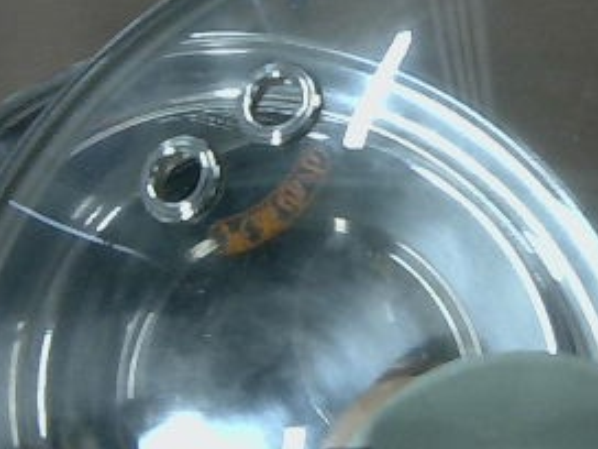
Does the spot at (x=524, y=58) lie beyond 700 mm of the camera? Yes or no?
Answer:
no
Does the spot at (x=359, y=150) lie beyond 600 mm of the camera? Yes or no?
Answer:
no
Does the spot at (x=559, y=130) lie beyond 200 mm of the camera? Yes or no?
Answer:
yes
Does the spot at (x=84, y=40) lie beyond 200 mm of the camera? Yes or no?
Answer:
yes
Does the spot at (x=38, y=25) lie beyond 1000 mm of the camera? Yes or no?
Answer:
no
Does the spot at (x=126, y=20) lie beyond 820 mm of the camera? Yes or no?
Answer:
no
